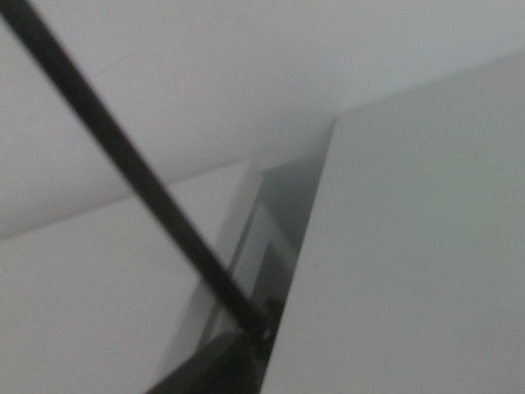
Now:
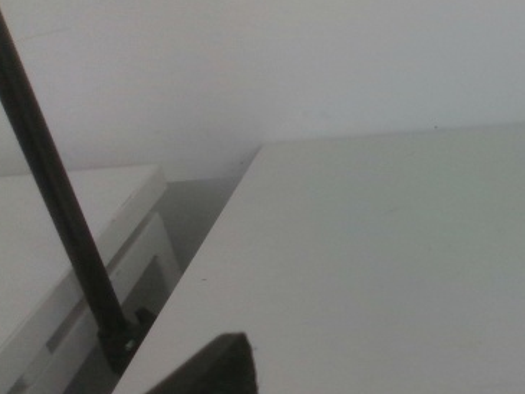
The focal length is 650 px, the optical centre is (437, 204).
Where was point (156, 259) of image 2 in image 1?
[270, 247]
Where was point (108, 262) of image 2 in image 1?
[229, 263]
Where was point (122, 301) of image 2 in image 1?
[250, 294]
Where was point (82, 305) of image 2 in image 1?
[218, 305]
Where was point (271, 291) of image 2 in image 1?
[378, 265]
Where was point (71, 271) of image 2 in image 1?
[199, 279]
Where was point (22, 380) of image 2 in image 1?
hidden
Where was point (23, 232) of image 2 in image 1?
[151, 250]
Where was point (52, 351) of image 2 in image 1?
hidden
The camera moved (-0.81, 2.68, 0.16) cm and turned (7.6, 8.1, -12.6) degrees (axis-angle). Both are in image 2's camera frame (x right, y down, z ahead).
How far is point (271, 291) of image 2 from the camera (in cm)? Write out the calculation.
Same point in image 1: (378, 265)
Lens distortion: small
With the camera's turn undone = (378, 265) rotated by (-7.6, -8.1, 12.6) degrees = (260, 330)
Shift in y = 330 - 291 = 39 px
Pixels from centre = 330 - 204 = 126 px
Depth = (focal length × move down - pixels from centre × move ahead) / shift = (650 × 2.68 - 126 × 0.16) / 39 = (1742 - 20.16) / 39 = 1721.84 / 39 = 44.1 cm
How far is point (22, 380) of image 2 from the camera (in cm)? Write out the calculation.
Same point in image 1: hidden, so can't triangulate
Depth ≈ 42.5 cm
